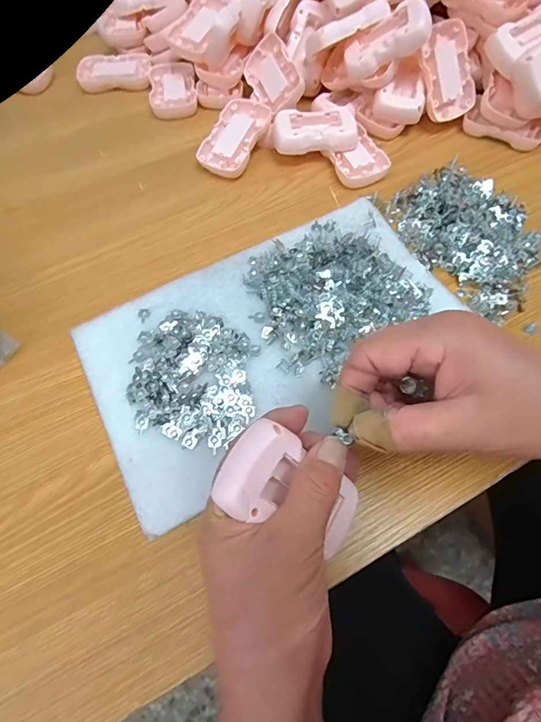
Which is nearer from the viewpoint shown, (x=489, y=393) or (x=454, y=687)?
(x=489, y=393)

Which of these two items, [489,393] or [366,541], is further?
[366,541]

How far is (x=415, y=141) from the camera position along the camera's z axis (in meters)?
0.47

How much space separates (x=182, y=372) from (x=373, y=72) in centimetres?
38.1

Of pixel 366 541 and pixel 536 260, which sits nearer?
pixel 366 541

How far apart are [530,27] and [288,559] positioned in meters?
0.56

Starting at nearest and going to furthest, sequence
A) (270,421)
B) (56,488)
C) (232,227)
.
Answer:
(270,421) → (56,488) → (232,227)

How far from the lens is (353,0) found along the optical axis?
0.42m

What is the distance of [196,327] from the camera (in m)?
0.33

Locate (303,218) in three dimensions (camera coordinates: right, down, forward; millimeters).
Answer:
(34, -146, 411)

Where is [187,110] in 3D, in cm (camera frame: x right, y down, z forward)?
(-10.0, -30.0, 47.8)

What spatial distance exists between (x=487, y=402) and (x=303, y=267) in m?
0.21

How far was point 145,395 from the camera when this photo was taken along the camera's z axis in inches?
12.11

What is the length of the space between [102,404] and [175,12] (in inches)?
19.30

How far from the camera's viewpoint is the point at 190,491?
0.28 m

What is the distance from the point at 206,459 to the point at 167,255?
0.672 feet

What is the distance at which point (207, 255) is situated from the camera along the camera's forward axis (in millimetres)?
383

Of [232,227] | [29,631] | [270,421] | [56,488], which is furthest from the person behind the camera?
[232,227]

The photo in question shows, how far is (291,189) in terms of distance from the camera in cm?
42.8

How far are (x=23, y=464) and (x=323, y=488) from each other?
0.24 m

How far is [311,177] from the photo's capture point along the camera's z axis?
17.14 inches

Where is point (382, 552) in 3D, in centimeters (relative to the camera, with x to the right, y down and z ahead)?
(7.6, 12.9, 27.0)

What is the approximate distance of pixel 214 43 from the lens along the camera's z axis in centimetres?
44.4
